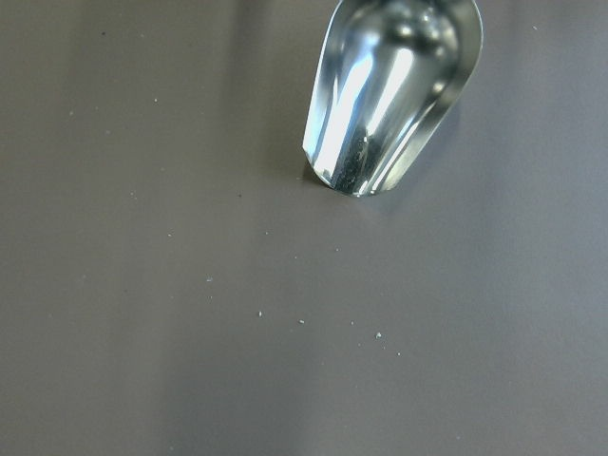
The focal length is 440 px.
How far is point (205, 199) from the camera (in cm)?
31.4
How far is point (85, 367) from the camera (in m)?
0.30
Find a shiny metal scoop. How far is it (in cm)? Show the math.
Position in the image: (397, 62)
Endpoints: (317, 76), (450, 106)
Size in the image = √((450 - 317)² + (106 - 76)²) = 136 px
True size ≈ 8.9 cm
Depth = focal length · true size / size in the image = 440 · 8.9 / 136 = 28.8 cm
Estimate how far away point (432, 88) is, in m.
0.29
